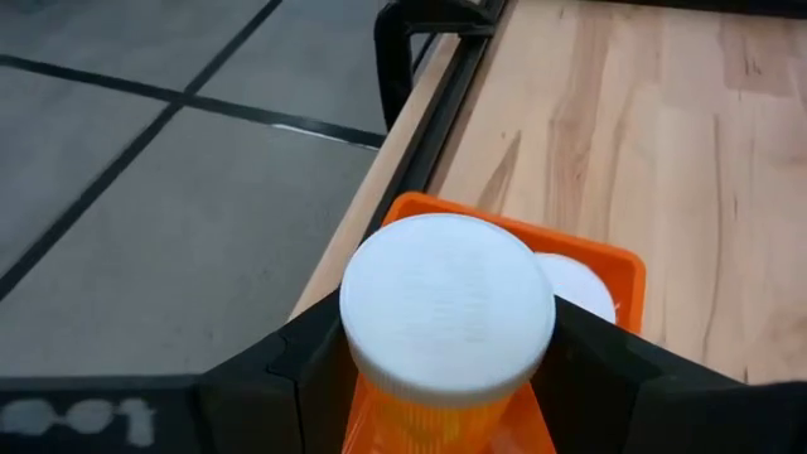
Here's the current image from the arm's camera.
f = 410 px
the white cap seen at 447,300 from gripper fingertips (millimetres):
33
